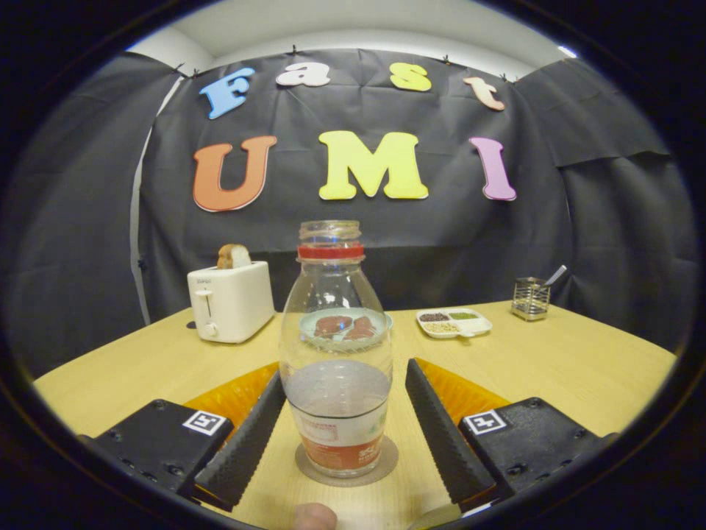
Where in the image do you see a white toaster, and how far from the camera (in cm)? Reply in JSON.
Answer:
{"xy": [230, 299], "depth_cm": 40.6}

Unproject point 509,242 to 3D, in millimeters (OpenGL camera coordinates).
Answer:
(571, 100, -746)

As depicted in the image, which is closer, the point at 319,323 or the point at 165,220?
the point at 319,323

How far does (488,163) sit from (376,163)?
1.450 ft

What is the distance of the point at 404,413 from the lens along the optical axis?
0.230 meters

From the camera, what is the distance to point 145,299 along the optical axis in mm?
691

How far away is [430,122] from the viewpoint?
0.726m

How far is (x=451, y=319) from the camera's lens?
1.637 ft

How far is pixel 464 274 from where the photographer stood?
2.434 ft

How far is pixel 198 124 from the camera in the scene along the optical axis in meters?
0.667

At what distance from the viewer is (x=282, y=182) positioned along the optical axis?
2.299 feet

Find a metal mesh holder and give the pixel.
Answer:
[530, 299]

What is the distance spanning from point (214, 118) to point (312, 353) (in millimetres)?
1076

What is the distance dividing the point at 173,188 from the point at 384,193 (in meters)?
0.761

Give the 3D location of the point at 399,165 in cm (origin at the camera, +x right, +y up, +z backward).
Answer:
(15.4, 37.4, -72.3)

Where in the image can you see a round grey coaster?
(384,462)

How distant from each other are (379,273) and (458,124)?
29.58 inches

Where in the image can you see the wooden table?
[560,368]

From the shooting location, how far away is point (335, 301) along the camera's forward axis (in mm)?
106

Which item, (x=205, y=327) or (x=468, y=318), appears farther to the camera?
(x=468, y=318)
